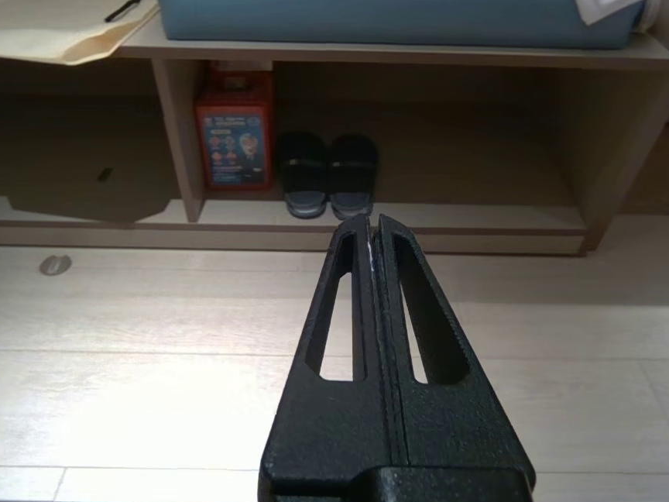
Q1. Check whether the distance from the camera to the surface at (243, 401) is below 600 mm.
A1. No

Q2. Is the surface at (250, 97) more than 430 mm from where the picture was taken?
A2. Yes

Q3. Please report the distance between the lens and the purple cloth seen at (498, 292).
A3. This photo doesn't show any purple cloth.

